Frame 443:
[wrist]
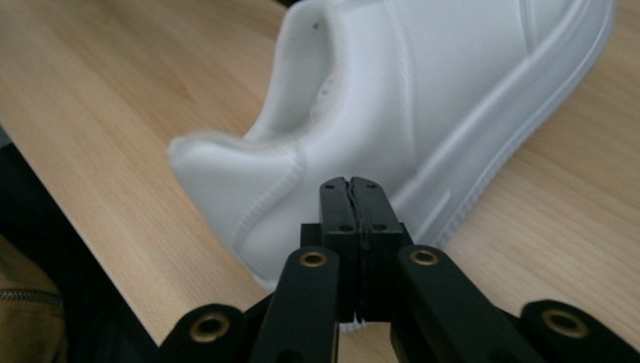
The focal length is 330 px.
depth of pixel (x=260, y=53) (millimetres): 283
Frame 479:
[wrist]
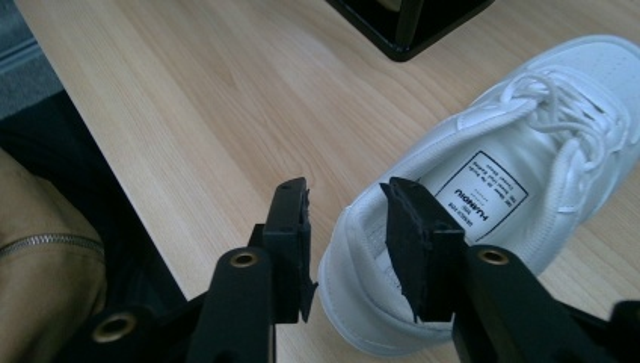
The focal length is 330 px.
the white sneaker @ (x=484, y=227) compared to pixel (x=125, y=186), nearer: white sneaker @ (x=484, y=227)
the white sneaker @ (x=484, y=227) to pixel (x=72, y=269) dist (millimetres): 315
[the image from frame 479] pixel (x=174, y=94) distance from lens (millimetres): 289
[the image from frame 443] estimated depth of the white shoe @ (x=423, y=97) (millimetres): 143
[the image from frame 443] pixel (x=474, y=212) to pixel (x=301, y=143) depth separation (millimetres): 78
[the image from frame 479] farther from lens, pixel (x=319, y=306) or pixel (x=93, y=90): pixel (x=93, y=90)
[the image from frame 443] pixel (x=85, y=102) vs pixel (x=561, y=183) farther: pixel (x=85, y=102)
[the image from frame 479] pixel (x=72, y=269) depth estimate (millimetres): 272
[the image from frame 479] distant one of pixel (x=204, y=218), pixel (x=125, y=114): pixel (x=125, y=114)
